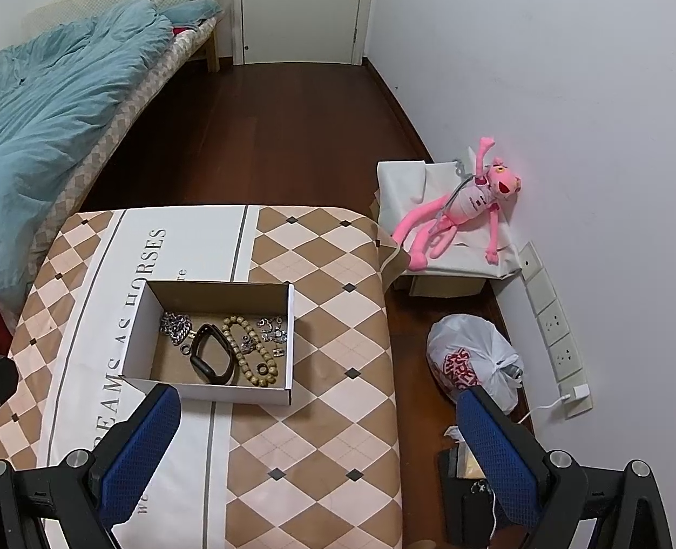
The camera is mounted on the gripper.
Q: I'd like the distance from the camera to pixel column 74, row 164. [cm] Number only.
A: 53.2
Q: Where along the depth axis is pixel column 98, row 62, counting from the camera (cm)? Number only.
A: 67.3
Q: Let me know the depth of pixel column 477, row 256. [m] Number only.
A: 0.859
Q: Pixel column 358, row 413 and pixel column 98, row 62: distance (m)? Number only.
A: 1.168
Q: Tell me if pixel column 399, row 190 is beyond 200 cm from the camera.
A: no
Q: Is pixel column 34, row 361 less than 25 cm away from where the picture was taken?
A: no
